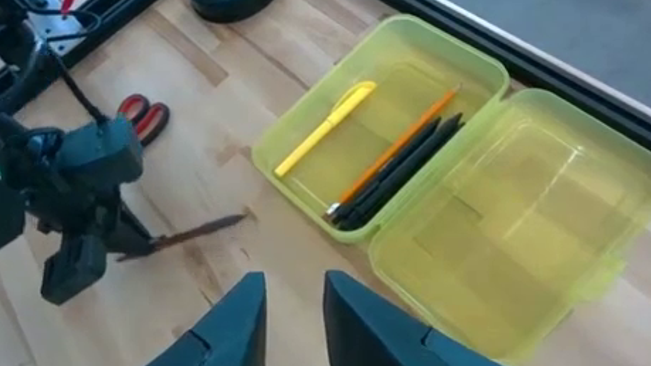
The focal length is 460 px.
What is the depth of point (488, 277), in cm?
37.1
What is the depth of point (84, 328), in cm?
45.8
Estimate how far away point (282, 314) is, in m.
0.41
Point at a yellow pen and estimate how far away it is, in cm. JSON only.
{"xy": [365, 87], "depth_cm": 47.0}
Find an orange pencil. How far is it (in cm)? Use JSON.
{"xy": [443, 101], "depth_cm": 44.3}
